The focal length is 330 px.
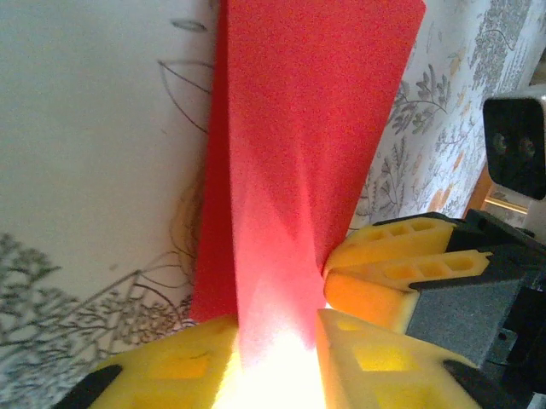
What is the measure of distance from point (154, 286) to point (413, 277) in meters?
0.09

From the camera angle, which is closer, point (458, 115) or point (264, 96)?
point (264, 96)

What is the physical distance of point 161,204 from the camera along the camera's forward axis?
2.96 inches

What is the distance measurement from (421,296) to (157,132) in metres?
0.10

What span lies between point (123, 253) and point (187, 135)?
2.9cm

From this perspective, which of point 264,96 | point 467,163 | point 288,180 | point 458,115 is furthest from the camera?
point 467,163

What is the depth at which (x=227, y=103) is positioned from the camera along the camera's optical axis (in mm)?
77

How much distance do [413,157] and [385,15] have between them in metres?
0.11

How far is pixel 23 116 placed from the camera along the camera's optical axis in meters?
0.05

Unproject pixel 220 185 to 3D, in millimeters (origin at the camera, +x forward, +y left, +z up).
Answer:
(84, 14, 5)

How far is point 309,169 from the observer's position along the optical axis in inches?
4.46

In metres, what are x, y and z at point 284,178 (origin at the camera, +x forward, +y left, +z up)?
(0.104, -0.003, 0.008)

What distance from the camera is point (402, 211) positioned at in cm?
23.0

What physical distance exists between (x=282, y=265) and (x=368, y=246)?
0.05 m

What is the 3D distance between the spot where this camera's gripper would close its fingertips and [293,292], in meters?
0.04

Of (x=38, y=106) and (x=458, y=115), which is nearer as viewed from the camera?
(x=38, y=106)

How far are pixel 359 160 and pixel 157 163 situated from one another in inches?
3.59

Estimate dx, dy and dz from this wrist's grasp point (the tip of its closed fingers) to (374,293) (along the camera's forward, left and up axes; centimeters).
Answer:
(3.0, -3.5, 0.1)

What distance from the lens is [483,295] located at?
114 millimetres

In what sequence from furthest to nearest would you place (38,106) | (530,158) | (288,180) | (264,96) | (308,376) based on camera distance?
(308,376) > (530,158) > (288,180) > (264,96) > (38,106)

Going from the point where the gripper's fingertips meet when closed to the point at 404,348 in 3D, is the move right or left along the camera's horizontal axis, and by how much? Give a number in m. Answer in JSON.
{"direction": "right", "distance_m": 0.025}

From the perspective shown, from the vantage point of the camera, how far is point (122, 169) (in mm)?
65

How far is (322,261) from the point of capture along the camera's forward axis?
0.15 m

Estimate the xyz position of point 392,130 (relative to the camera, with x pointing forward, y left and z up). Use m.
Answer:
(0.162, -0.057, 0.036)

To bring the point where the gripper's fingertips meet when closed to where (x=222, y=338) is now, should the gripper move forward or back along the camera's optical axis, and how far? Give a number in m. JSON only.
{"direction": "back", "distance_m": 0.019}

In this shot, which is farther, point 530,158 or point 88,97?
point 530,158

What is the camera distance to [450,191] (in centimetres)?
34.2
